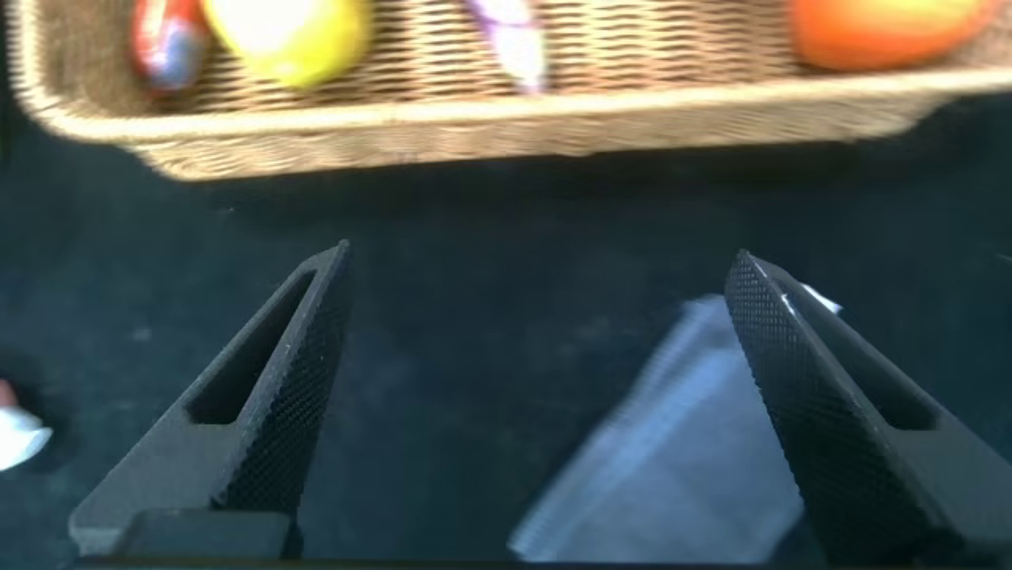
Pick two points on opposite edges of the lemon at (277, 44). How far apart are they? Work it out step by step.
Physical size: about 5.8 cm
Edge pixels: (226, 44), (367, 44)
Size in the image = 367 - 226 = 141 px
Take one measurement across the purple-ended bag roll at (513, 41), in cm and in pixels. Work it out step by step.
Physical size: about 2.4 cm
Edge pixels: (493, 52), (540, 28)
Size in the image = sqrt((540 - 493)^2 + (52 - 28)^2) = 53 px
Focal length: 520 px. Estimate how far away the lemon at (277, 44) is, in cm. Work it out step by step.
Depth = focal length * physical size / size in the image = 520 * 5.8 / 141 = 21.4 cm
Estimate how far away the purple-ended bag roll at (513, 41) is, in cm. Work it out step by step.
Depth = focal length * physical size / size in the image = 520 * 2.4 / 53 = 23.5 cm
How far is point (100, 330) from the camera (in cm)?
25.1
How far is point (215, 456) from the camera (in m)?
0.072
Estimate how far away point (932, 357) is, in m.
0.261
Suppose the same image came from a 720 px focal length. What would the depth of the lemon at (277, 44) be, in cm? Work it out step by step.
Depth = focal length * physical size / size in the image = 720 * 5.8 / 141 = 29.6 cm
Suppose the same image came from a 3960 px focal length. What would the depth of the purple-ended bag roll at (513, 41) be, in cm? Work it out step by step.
Depth = focal length * physical size / size in the image = 3960 * 2.4 / 53 = 179.3 cm
